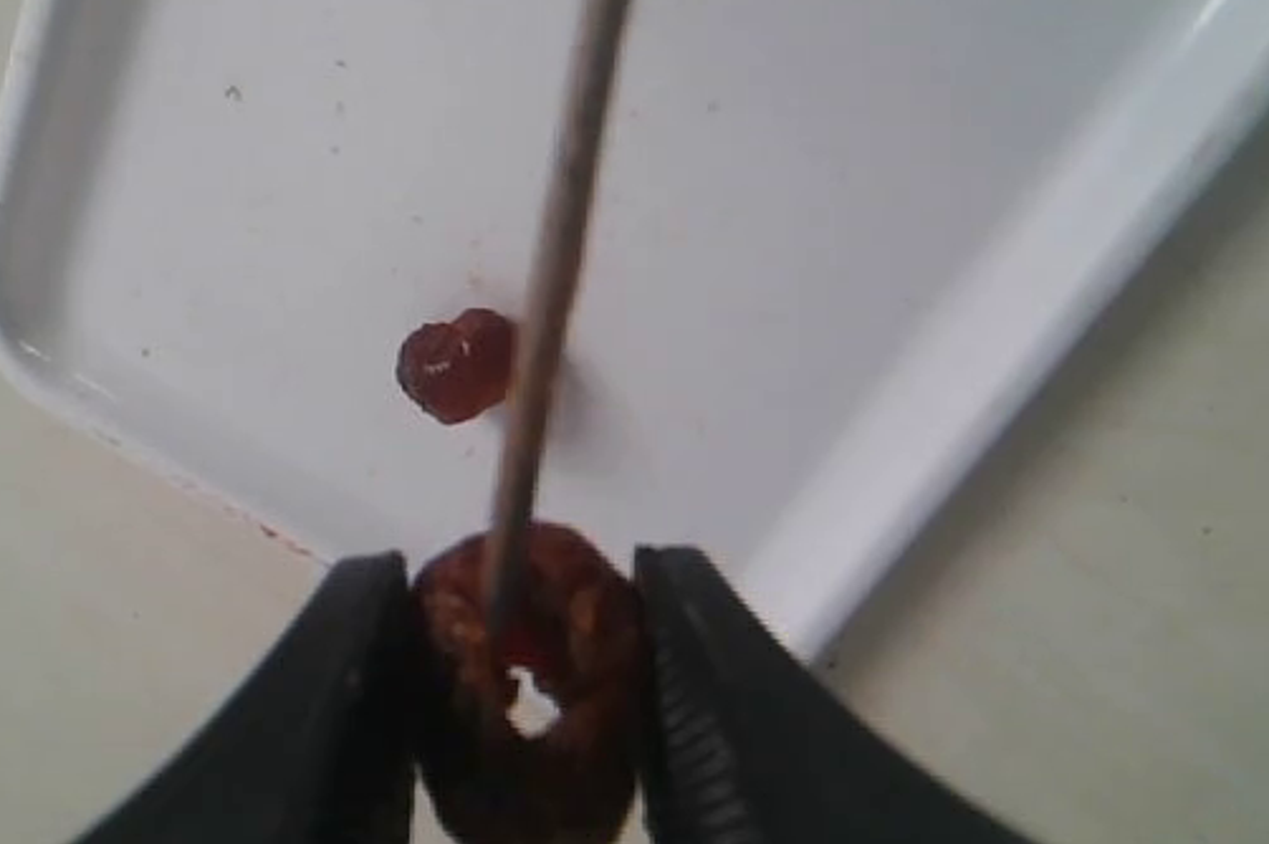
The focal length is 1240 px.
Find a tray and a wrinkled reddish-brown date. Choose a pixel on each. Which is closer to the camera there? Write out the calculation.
Tray: at (969, 13), depth ≈ 19.8 cm
Wrinkled reddish-brown date: at (537, 809), depth ≈ 10.2 cm
Comparison: 10.2 < 19.8
Answer: wrinkled reddish-brown date
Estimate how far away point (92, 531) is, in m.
0.30
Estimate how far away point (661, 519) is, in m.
0.25
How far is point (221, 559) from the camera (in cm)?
29.0
